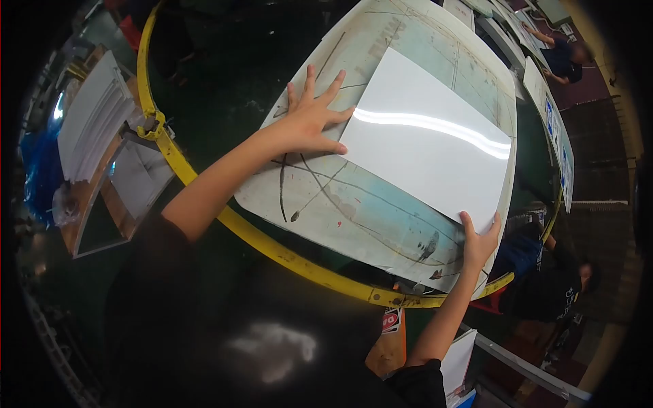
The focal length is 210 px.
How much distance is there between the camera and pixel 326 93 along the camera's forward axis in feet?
0.895

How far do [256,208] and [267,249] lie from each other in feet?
0.570

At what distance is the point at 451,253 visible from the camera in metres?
0.364

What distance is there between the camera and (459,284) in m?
0.318

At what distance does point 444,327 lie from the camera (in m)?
0.297

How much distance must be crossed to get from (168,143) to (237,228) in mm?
287

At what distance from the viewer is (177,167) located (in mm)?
394

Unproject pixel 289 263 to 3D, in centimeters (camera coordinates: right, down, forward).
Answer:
(-9.2, 12.3, 44.5)

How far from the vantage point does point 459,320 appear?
0.985 feet

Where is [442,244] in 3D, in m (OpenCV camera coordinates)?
(0.217, 0.071, 0.360)

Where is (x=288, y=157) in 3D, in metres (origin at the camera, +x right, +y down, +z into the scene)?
(-0.063, -0.075, 0.302)

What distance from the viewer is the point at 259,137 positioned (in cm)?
22.4

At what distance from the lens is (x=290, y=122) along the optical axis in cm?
24.0

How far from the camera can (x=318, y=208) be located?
1.021 feet
